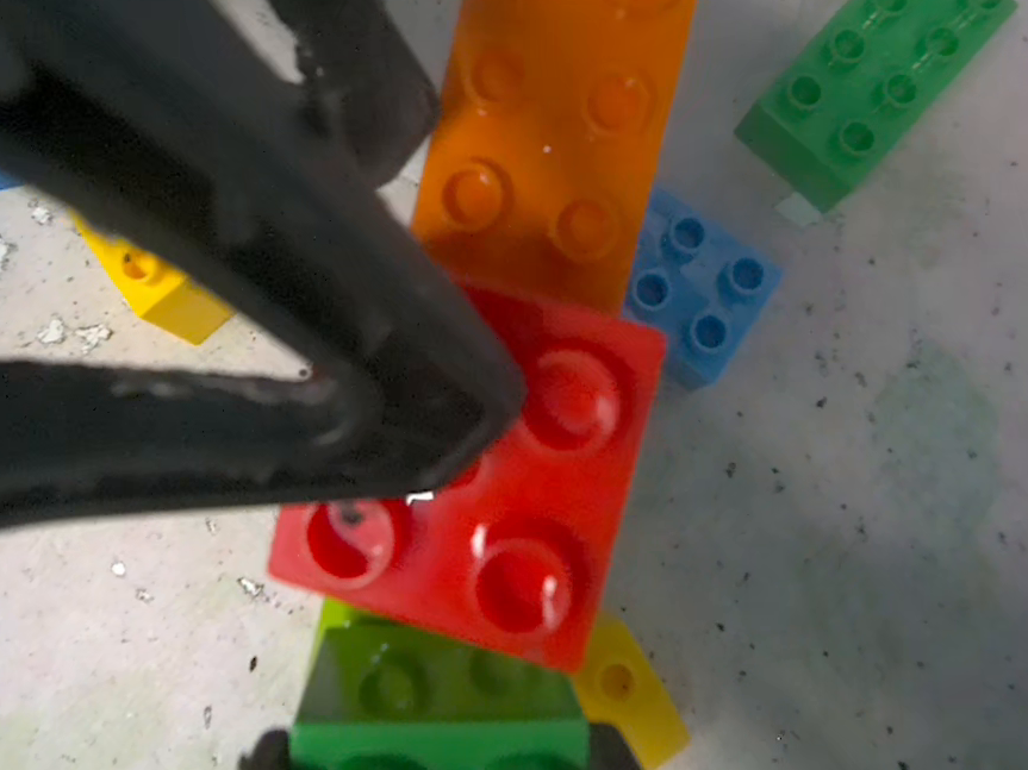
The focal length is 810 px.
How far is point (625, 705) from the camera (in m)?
0.179
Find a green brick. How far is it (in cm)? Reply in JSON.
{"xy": [904, 36], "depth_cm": 20.7}
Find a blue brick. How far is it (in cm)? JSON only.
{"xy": [706, 285], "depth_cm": 19.8}
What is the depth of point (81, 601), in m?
0.210
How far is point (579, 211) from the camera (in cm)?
10.4
